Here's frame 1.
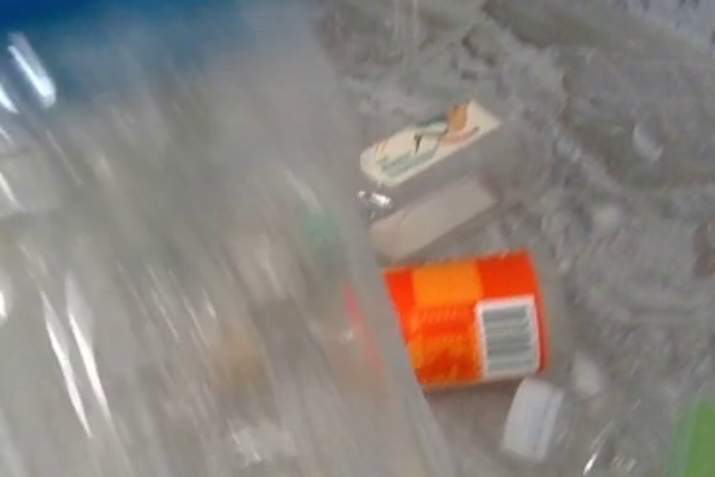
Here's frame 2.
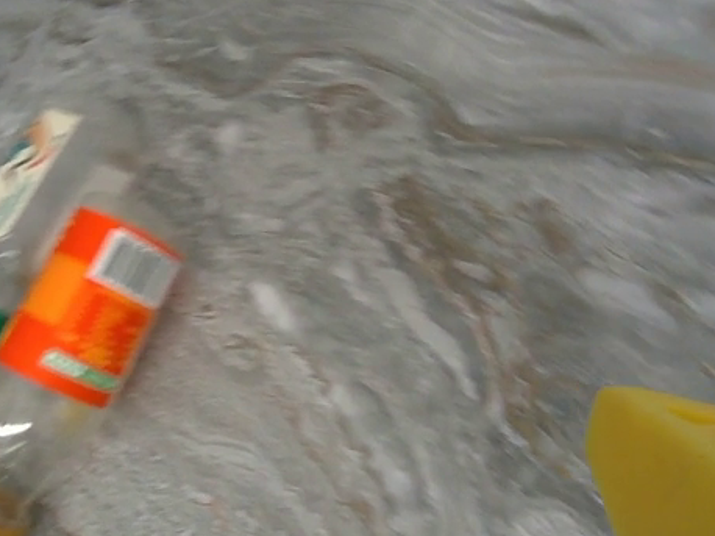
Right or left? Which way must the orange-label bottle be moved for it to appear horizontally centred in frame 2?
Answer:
Right.
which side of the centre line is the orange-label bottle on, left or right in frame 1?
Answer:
Right.
